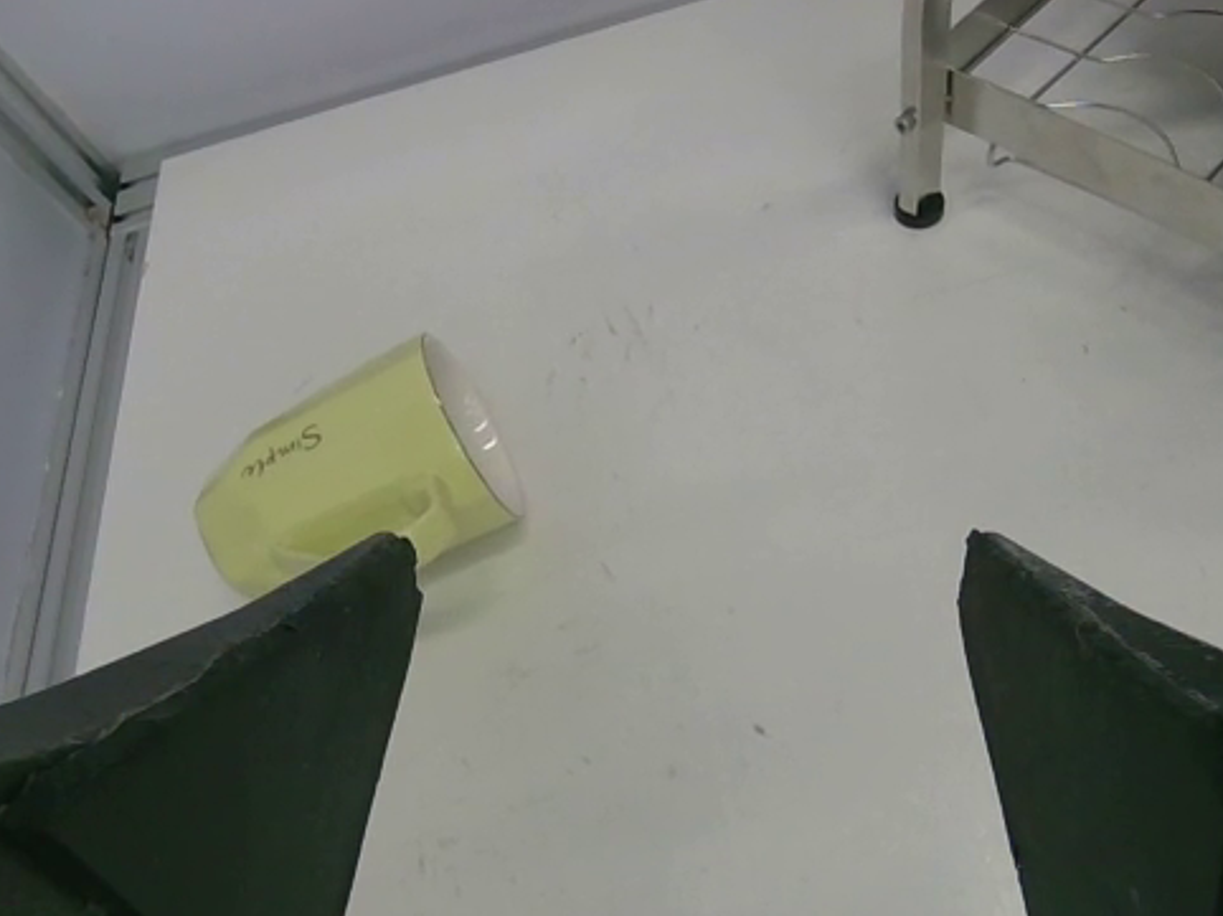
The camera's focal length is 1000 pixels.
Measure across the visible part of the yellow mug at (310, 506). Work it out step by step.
True span ≈ 12.8 cm
Edge pixels: (210, 556), (487, 418)
Apparent span = sqrt((487 - 210)^2 + (556 - 418)^2) = 309 px
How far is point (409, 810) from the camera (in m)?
0.38
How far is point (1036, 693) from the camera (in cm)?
11.5
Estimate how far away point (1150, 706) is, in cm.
8.7
